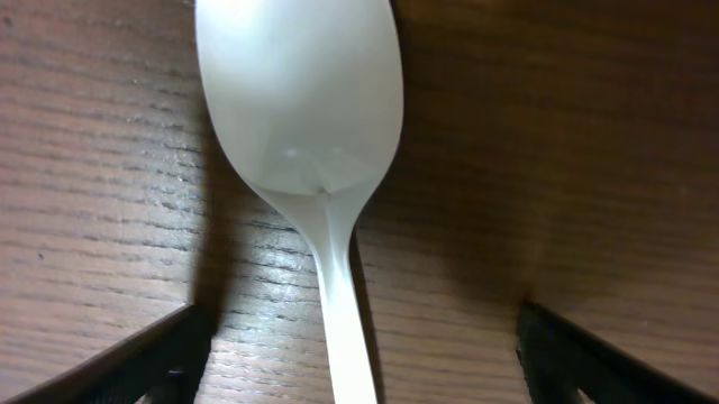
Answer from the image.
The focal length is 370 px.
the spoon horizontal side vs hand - left
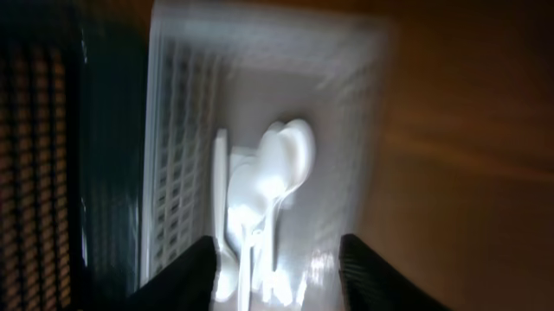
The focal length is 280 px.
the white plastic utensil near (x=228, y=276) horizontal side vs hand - left
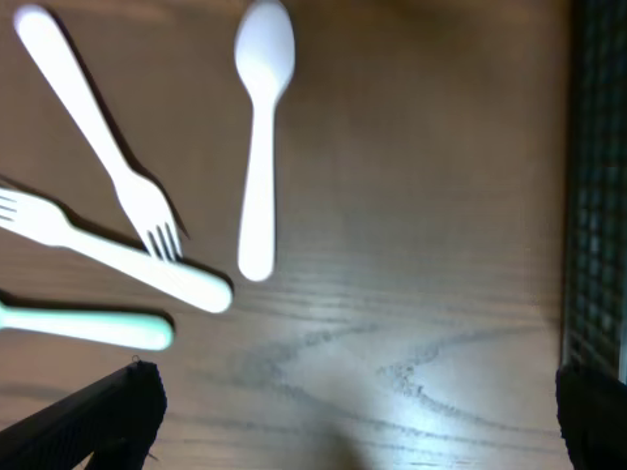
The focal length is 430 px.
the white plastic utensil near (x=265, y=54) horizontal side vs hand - left
